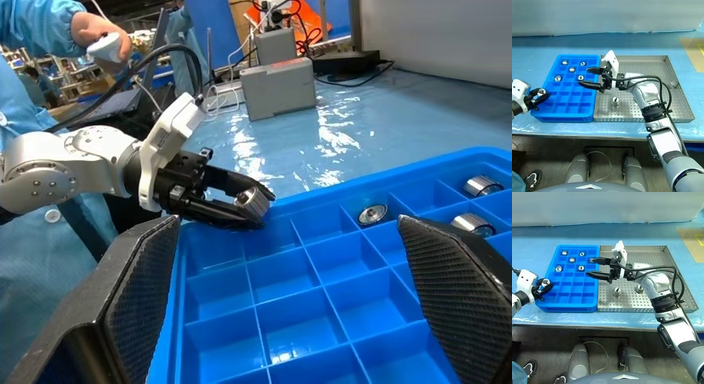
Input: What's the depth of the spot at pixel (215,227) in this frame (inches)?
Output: 11.2
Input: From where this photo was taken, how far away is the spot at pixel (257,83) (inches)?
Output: 28.7
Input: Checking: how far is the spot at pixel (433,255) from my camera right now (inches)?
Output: 3.3
